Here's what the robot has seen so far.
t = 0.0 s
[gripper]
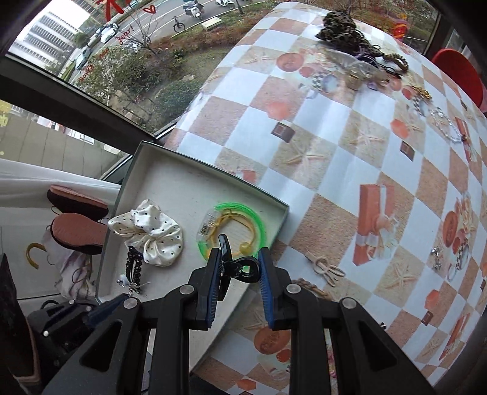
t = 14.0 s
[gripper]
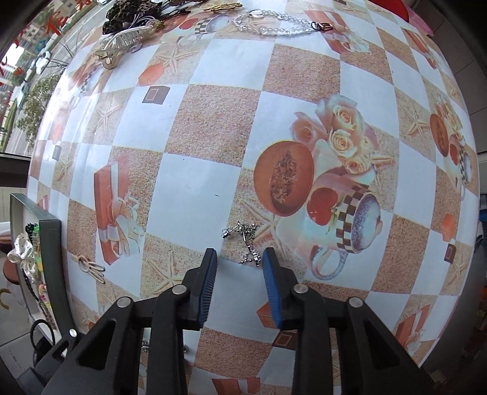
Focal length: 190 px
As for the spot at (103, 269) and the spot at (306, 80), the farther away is the spot at (103, 269).
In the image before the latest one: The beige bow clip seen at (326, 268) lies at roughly 184 mm from the camera.
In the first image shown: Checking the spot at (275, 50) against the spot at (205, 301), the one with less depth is the spot at (205, 301).
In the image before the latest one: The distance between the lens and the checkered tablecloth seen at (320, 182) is 198 mm.
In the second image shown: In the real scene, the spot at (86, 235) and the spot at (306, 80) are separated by 260 mm, point to point.
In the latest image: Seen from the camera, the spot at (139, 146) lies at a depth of 141 mm.
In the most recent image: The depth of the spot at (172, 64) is 137 mm.
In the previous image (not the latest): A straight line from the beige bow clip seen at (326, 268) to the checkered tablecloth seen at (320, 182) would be 96 mm long.
